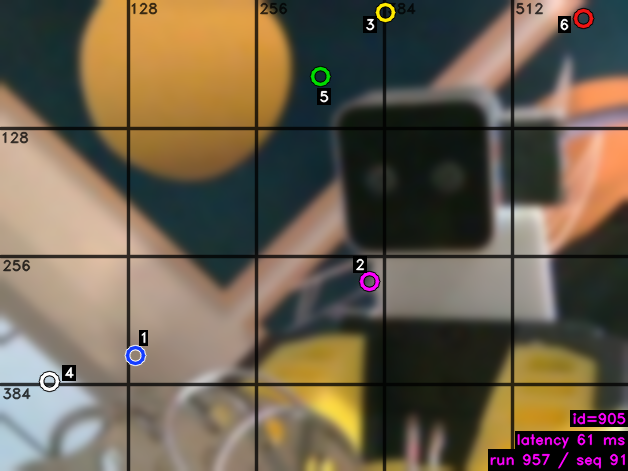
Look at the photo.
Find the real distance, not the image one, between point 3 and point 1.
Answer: About 38.1 cm.
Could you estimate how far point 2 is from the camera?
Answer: About 67.4 cm.
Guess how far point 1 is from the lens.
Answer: About 69.7 cm.
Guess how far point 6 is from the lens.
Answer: About 61.9 cm.
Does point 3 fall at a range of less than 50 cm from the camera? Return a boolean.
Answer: False
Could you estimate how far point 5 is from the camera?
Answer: About 64.3 cm.
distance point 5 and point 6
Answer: About 23.5 cm.
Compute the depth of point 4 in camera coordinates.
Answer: About 58.5 cm.
